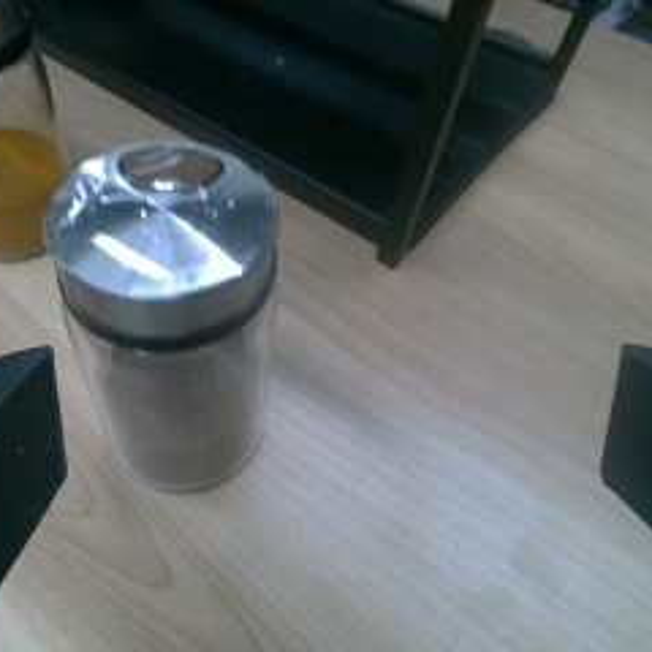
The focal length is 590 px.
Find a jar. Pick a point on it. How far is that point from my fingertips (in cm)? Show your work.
Where the fingertips would meet: at (320, 360), depth: about 11.2 cm
Jar: at (167, 319), depth: about 13.6 cm
Ahead = object depth - fingertip depth = 13.6 - 11.2 = 2.4 cm
Right of the fingertips: about -3.3 cm
Down from the fingertips: about -0.8 cm
Straight-line distance = sqrt(ahead^2 + right^2 + down^2) = sqrt(2.4^2 + (-3.3)^2 + (-0.8)^2) = 4.2 cm
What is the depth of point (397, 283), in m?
0.273
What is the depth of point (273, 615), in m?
0.183
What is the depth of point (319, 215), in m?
0.298
